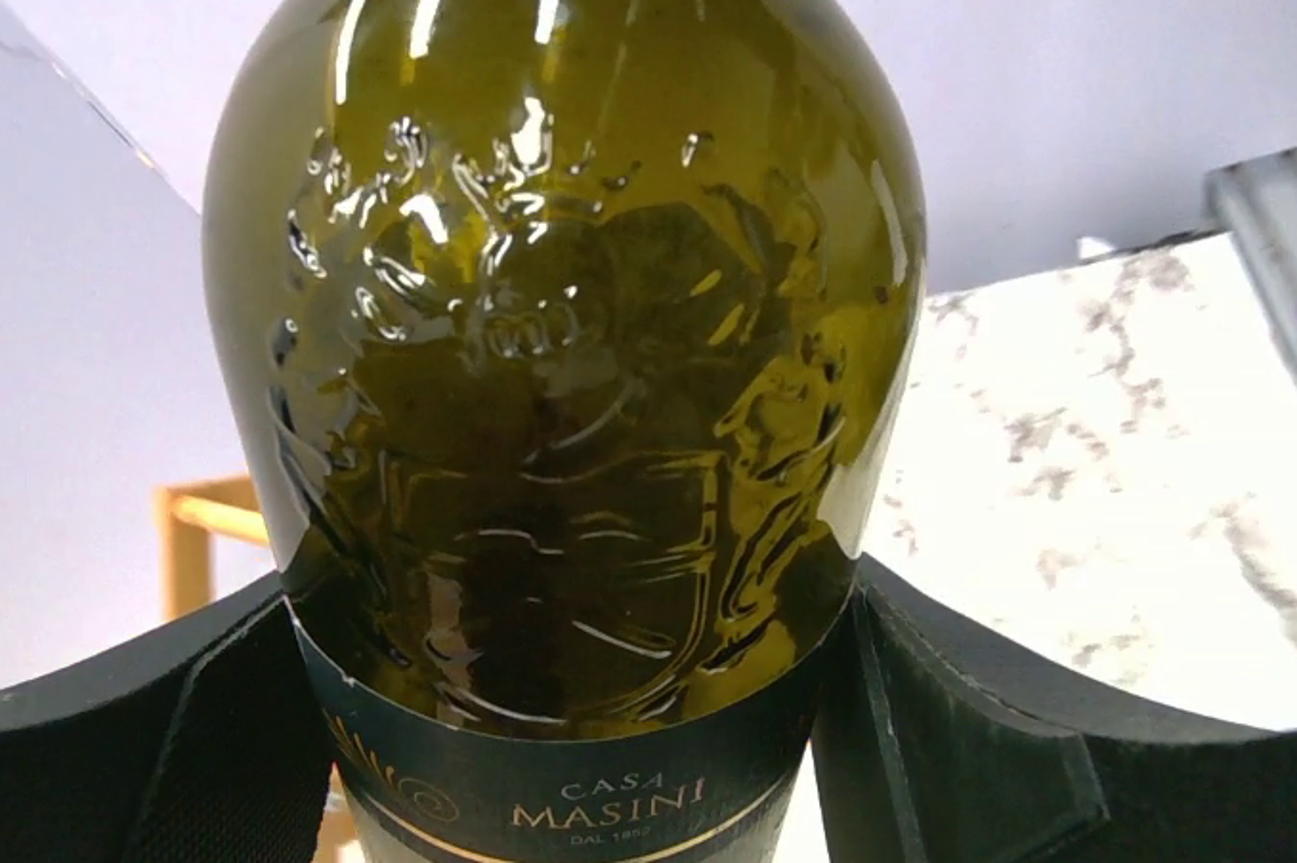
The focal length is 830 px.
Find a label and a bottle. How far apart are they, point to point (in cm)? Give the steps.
Label: at (520, 816), depth ≈ 9.0 cm
Bottle: at (564, 233), depth ≈ 6.2 cm
Gap across the image ≈ 5.7 cm
Depth gap = 9.0 - 6.2 = 2.8 cm
Straight-line distance = sqrt(gap across the image^2 + depth gap^2) = sqrt(5.7^2 + 2.8^2) = 6.4 cm
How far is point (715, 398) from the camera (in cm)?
7.1
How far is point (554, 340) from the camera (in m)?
0.064
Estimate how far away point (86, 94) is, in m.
0.643
